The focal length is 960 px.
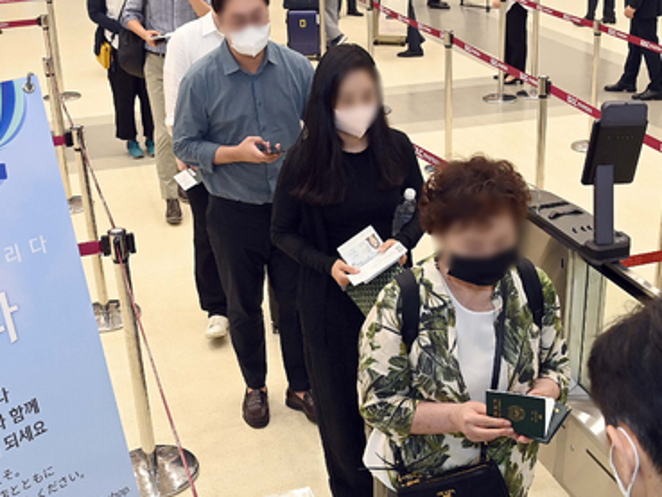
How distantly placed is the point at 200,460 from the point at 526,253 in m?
1.52

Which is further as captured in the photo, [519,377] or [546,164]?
[546,164]

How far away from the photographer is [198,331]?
189 inches

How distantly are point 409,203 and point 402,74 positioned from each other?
6.76 meters

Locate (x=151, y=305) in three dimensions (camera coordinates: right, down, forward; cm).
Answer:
(-93, 30, 508)

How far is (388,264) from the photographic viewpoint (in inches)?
107

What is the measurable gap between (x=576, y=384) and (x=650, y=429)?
2.42m

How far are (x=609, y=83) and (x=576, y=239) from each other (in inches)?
247

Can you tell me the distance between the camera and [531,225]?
345 cm

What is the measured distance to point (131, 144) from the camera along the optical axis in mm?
7181

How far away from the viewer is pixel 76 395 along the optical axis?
2.56 m

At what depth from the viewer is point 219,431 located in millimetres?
3993

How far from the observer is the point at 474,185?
209cm

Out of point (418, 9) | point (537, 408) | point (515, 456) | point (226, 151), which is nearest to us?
point (537, 408)

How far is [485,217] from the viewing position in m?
2.08

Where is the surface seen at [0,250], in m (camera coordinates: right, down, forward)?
(-0.77, 0.00, 2.29)

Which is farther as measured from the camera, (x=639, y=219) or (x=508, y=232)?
(x=639, y=219)

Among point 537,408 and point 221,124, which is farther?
point 221,124

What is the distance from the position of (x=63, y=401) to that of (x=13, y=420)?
5.4 inches

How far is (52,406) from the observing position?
2.52 meters

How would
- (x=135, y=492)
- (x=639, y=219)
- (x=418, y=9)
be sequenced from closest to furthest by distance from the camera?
(x=135, y=492)
(x=639, y=219)
(x=418, y=9)

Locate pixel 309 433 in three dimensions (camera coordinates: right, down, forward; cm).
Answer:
(-9, 76, 394)

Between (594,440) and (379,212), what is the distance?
1.13 m
